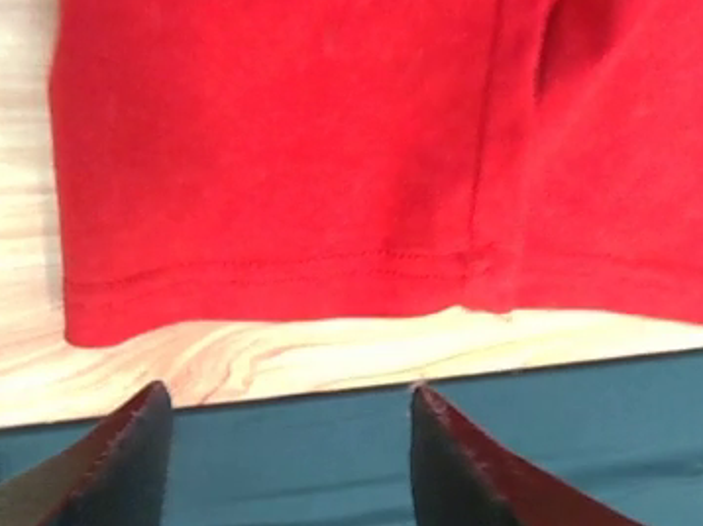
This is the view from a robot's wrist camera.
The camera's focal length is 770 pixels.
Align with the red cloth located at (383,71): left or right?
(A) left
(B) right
B
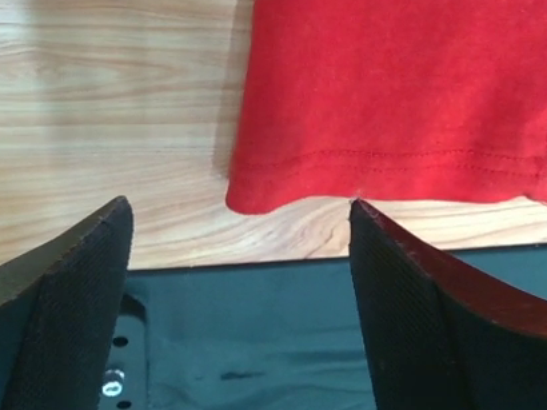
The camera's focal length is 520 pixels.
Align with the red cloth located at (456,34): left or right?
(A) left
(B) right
B
